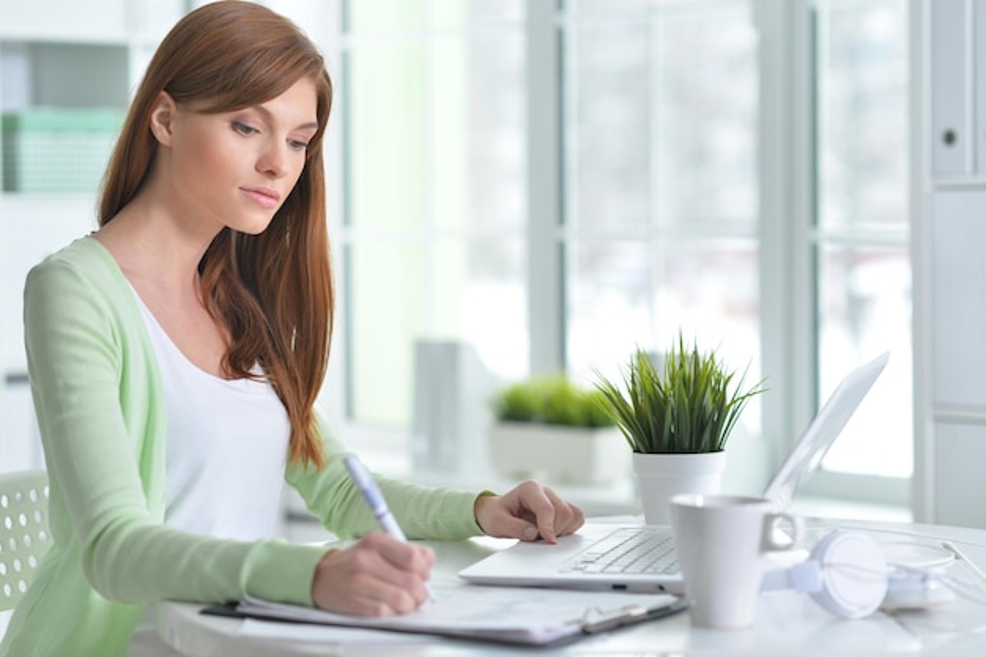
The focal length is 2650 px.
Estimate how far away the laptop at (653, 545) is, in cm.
241.0
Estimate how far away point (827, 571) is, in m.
2.233
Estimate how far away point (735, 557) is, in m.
2.178
